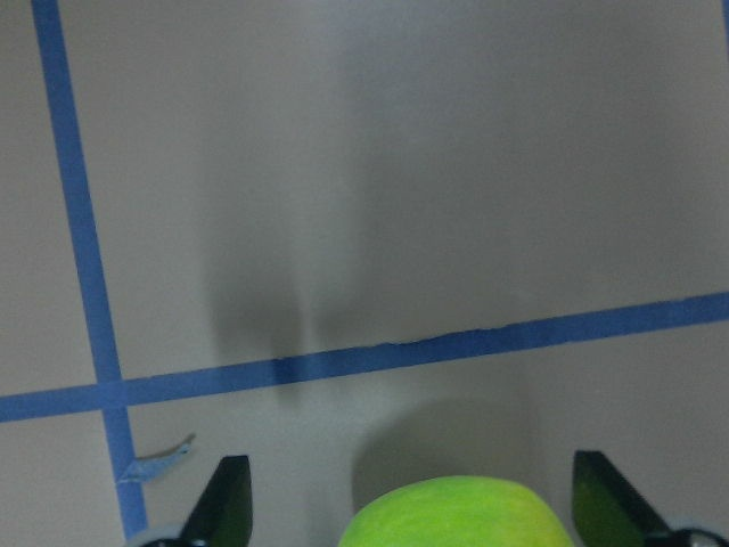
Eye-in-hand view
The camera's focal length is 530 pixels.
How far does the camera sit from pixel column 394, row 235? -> 19.0 cm
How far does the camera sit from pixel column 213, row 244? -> 19.2 cm
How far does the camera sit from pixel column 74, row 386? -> 19.8 cm
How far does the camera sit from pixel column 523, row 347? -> 19.0 cm
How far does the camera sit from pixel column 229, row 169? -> 19.0 cm
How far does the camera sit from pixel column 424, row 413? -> 19.3 cm
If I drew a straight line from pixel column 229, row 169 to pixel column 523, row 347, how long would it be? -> 12.3 cm
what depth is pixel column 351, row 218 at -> 19.0 cm
